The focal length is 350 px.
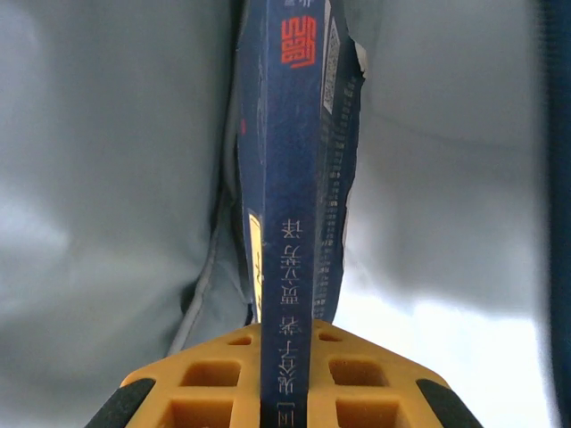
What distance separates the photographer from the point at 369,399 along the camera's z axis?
5.9 centimetres

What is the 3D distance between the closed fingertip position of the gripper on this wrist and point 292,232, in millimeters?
49

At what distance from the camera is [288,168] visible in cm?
5.4

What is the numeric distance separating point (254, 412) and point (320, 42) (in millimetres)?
59

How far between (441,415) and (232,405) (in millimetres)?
33

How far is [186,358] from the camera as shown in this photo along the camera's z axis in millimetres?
72

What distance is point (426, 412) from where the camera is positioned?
5.5 centimetres

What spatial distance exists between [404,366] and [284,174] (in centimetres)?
4.6

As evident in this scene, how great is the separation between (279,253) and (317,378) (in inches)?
1.05

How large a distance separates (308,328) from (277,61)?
4.2cm

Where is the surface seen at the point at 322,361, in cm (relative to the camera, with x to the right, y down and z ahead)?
(0.8, 3.0, 7.0)

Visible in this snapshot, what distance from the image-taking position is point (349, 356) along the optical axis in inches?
2.84

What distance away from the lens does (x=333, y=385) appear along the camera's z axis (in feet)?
0.204

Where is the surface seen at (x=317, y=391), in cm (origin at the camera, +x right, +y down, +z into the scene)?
(0.6, 3.1, 6.1)

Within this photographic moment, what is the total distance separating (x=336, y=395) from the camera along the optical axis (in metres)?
0.059

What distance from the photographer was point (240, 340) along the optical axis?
0.081 metres

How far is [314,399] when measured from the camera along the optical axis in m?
0.060

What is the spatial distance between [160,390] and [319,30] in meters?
0.064

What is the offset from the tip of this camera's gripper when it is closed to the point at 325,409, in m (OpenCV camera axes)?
(0.006, -0.002, -0.037)

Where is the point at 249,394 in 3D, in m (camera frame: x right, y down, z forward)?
(-0.006, 0.032, 0.061)
